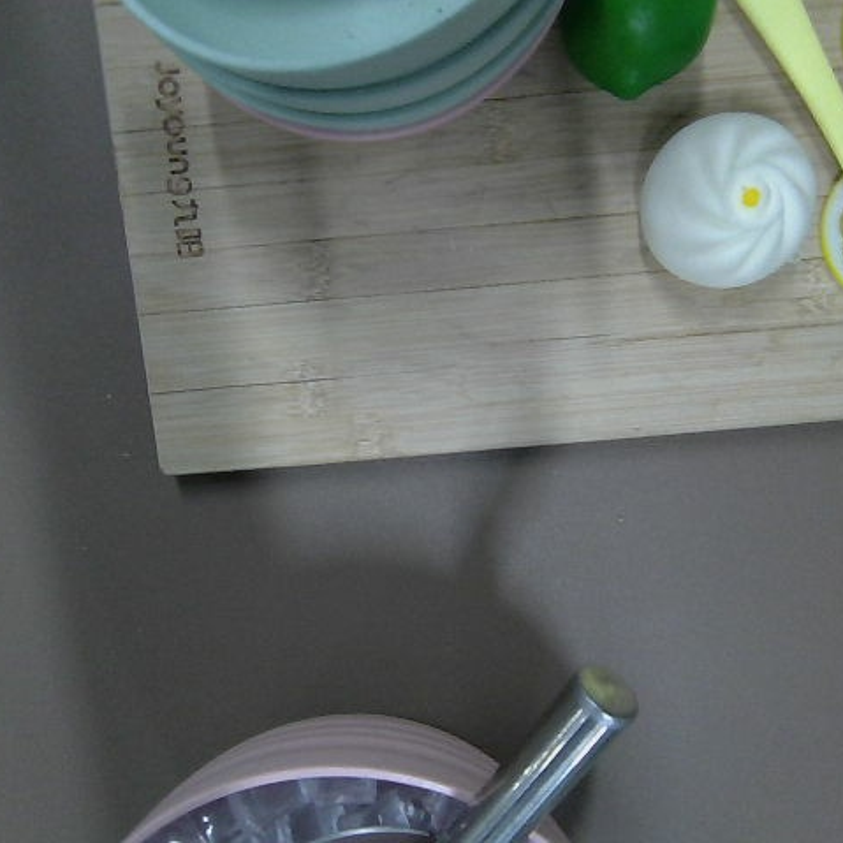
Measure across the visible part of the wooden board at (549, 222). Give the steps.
Actual span: about 14.6 cm
Endpoints: (537, 52), (566, 442)
Apparent span = sqrt((566 - 537)^2 + (442 - 52)^2) = 391 px
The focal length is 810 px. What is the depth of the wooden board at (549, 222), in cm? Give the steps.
Depth = focal length * actual span / apparent span = 810 * 14.6 / 391 = 30.2 cm
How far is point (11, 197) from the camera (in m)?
0.323
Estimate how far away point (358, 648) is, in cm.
35.3
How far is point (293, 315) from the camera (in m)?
0.313
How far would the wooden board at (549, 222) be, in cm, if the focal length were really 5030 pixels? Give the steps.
Depth = focal length * actual span / apparent span = 5030 * 14.6 / 391 = 187.8 cm
